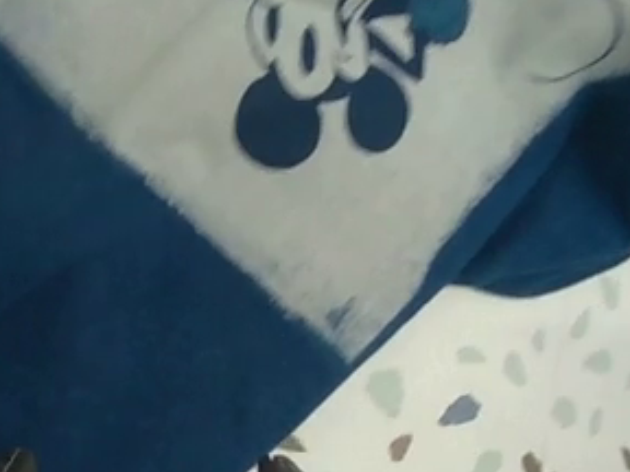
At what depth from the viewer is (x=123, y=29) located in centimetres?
21.6

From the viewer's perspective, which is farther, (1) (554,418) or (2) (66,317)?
(1) (554,418)

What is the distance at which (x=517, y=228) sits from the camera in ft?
1.021

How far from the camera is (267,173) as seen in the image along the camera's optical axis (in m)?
0.252

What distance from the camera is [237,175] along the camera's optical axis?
0.813 ft

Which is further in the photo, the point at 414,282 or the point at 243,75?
the point at 414,282

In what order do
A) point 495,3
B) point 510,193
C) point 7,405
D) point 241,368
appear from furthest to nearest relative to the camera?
point 510,193 > point 495,3 > point 241,368 > point 7,405

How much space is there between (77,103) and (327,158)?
0.261 ft

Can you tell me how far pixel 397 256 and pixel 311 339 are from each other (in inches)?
1.51

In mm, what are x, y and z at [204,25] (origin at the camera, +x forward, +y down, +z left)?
(233, -56, 30)

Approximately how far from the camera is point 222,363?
0.255m

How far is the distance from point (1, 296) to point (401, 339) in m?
0.145

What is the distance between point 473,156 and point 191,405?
0.122 meters

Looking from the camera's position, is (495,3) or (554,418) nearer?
(495,3)

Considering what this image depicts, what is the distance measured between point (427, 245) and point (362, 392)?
0.057 meters

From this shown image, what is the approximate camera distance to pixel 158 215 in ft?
0.792

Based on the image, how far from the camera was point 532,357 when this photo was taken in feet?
1.136

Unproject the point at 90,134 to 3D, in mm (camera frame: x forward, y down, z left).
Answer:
(222, -27, 59)

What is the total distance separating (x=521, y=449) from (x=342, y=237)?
5.36 inches

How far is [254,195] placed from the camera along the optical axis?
25.2 centimetres

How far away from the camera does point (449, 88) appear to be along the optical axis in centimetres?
28.1

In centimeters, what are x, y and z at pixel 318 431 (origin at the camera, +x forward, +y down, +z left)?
(29.0, 6.7, -0.1)

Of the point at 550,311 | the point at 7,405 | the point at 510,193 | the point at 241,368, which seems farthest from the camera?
the point at 550,311
